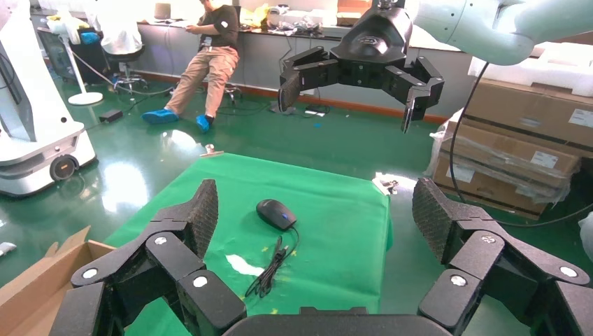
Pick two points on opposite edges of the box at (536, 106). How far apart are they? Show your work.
Physical size ≈ 28.7 cm
Endpoints: (527, 141), (542, 87)
Size in the image = √((542 − 527)² + (141 − 87)²) = 56 px
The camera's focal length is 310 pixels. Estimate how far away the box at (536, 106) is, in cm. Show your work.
Depth = focal length × physical size / size in the image = 310 × 28.7 / 56 = 158.9 cm
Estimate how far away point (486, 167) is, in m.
1.858
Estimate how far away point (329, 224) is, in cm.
72.5
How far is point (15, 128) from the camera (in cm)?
193.8
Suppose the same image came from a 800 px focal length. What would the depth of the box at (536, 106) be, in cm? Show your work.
Depth = focal length × physical size / size in the image = 800 × 28.7 / 56 = 410.0 cm
